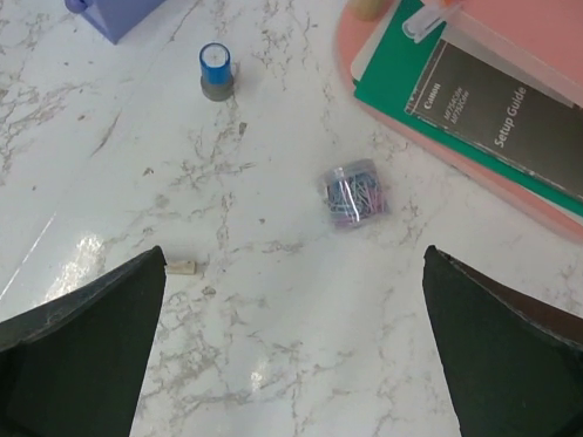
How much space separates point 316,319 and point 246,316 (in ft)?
0.21

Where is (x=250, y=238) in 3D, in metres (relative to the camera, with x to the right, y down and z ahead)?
(-0.039, 0.019, 0.439)

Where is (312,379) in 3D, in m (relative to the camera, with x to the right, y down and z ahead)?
(0.019, 0.146, 0.423)

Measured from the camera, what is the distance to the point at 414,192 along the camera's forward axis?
466 millimetres

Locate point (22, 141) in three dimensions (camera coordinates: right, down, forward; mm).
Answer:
(-253, -73, 430)

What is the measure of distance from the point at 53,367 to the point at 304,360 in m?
0.36

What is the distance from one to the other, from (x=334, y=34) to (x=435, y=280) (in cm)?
41.5

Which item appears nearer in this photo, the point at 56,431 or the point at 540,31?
the point at 56,431

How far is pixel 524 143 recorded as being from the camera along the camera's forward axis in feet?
1.44

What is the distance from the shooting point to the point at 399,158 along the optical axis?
471 mm

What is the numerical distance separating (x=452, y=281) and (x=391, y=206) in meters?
0.34

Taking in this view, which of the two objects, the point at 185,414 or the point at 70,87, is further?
the point at 70,87

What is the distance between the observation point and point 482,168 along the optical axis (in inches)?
17.66

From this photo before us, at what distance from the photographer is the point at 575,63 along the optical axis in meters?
0.29

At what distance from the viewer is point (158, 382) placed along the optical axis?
40.7 centimetres

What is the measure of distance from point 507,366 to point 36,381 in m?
0.09

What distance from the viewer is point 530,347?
81 millimetres

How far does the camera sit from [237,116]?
45.9 centimetres

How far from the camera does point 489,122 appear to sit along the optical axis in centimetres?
44.2

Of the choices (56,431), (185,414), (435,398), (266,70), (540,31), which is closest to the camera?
(56,431)

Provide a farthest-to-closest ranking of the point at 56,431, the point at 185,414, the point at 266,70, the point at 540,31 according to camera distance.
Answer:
the point at 266,70 → the point at 185,414 → the point at 540,31 → the point at 56,431

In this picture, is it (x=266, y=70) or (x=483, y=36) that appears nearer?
(x=483, y=36)

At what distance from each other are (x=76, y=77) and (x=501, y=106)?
42.1cm
